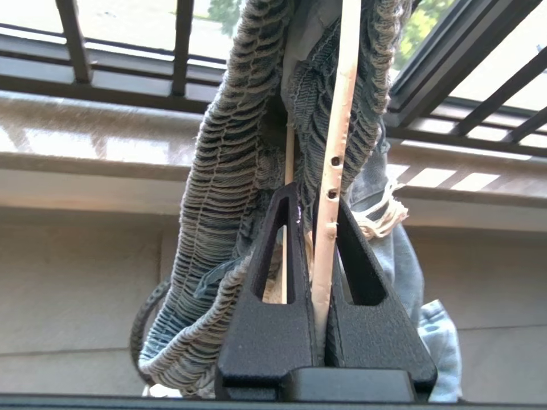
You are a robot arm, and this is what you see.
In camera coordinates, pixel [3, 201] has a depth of 26 in.
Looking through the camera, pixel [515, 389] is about 35 in away.
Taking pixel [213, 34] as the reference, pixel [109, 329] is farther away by 7 in.
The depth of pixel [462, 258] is 39 in.
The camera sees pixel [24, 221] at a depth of 29 in.
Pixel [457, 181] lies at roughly 29 in from the camera.
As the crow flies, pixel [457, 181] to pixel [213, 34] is 21 in.
